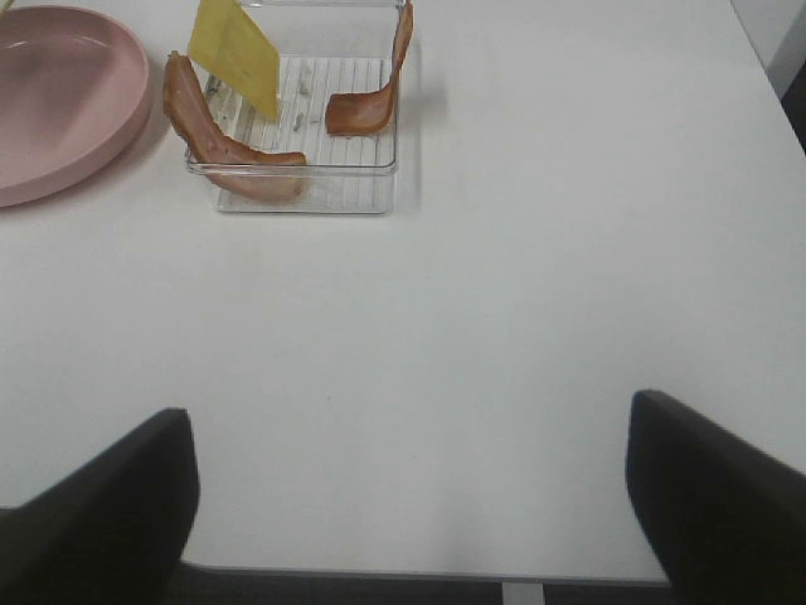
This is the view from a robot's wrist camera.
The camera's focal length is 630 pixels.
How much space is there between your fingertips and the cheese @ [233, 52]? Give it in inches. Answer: 15.9 in
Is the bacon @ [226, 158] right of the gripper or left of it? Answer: Left
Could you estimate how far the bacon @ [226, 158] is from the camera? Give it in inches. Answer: 15.9 in
